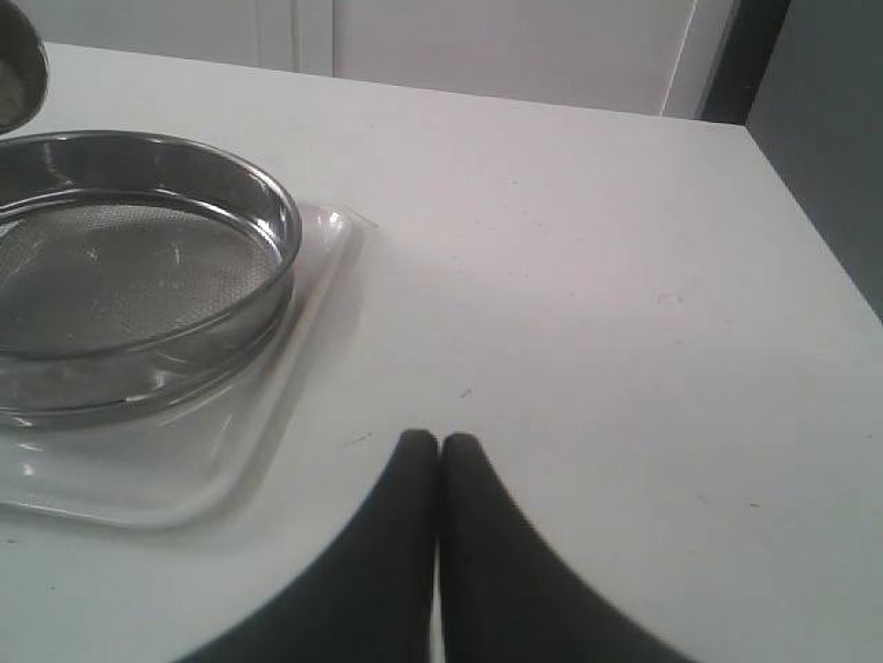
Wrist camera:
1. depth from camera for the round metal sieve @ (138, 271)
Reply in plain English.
It's roughly 403 millimetres from the lens.
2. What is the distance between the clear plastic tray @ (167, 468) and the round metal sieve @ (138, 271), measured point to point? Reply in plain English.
About 152 millimetres, straight-line.
